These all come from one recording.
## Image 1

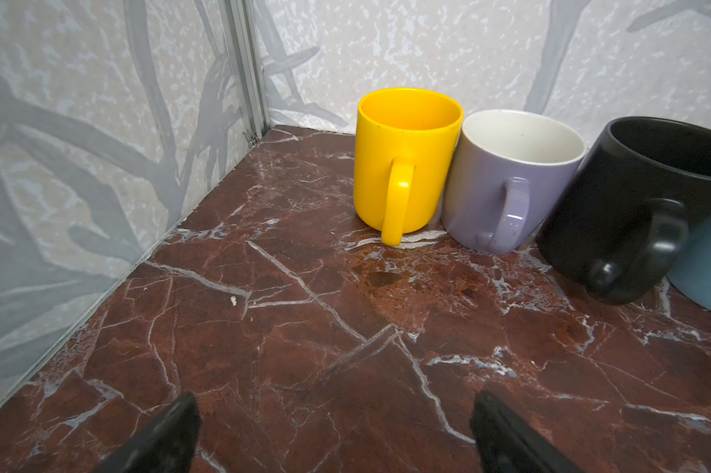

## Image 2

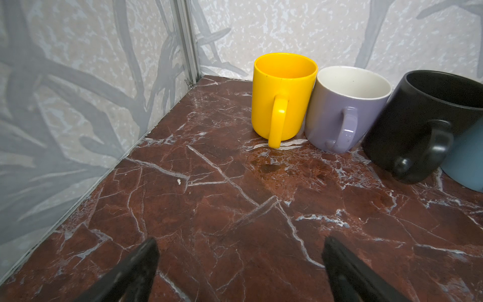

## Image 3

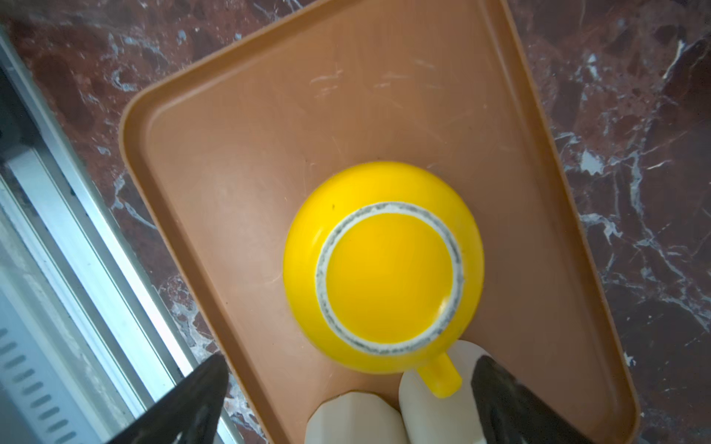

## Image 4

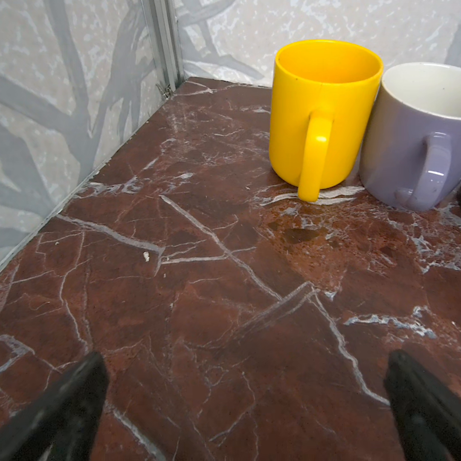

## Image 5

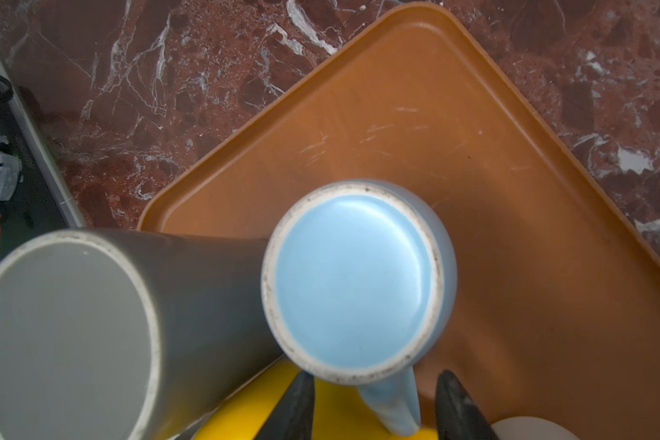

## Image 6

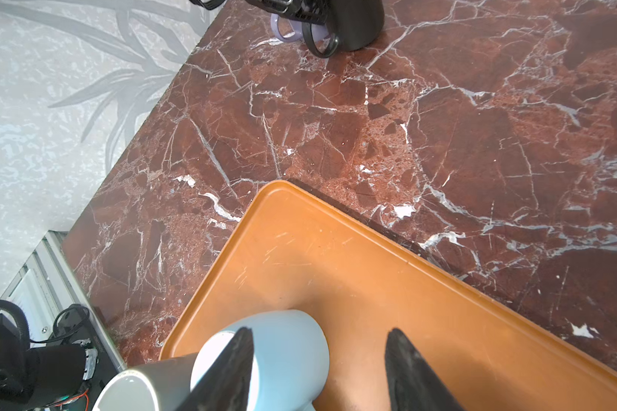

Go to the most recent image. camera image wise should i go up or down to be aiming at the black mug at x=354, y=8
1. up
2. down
1. up
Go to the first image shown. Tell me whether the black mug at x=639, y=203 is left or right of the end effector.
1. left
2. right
2. right
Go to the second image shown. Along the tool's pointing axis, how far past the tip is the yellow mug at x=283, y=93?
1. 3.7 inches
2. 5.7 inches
2. 5.7 inches
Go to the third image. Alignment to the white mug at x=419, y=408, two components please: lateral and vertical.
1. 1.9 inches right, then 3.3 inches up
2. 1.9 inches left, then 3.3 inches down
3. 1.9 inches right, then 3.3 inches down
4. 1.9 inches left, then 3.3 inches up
3. 1.9 inches right, then 3.3 inches down
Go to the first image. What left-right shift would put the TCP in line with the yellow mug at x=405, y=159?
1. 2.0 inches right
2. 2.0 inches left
1. 2.0 inches right
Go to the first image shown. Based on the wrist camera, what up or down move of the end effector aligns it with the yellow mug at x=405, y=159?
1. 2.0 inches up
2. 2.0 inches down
1. 2.0 inches up
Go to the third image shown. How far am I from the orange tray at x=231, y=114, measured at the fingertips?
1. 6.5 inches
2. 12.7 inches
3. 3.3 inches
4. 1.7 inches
1. 6.5 inches
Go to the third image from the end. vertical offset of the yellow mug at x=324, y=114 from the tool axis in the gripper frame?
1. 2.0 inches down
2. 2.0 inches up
2. 2.0 inches up
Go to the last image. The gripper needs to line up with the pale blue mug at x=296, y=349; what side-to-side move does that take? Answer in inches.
0.5 inches left
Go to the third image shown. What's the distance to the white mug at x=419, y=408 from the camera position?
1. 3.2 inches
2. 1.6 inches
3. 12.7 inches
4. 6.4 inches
4. 6.4 inches
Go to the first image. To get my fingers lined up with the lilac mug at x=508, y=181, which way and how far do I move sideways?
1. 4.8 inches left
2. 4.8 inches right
2. 4.8 inches right
